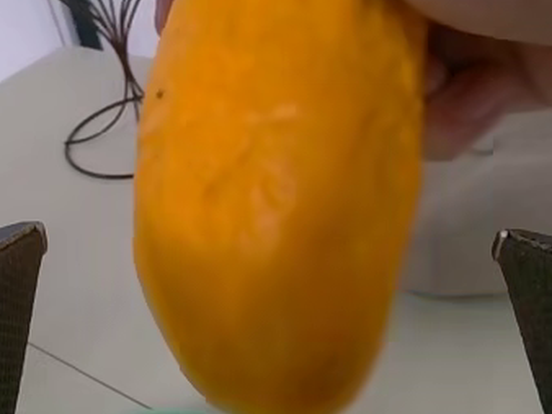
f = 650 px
### Find which of the fruit seen at <278, 180> and the point at <379, 9> lies farther from the camera.
The point at <379, 9>.

### Where along the depth axis is the point at <17, 257>, counting from the camera?
8.6 cm.

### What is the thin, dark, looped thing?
A cable or cord

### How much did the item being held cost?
The photo can't show what it cost.

### What depth does the camera see the point at <418, 90> at?
11.9 cm.

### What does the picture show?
A hand holds a yellow-orange fruit, possibly a mango or papaya, between two dark gripper jaws, with a pale surface and a dark cable behind it.

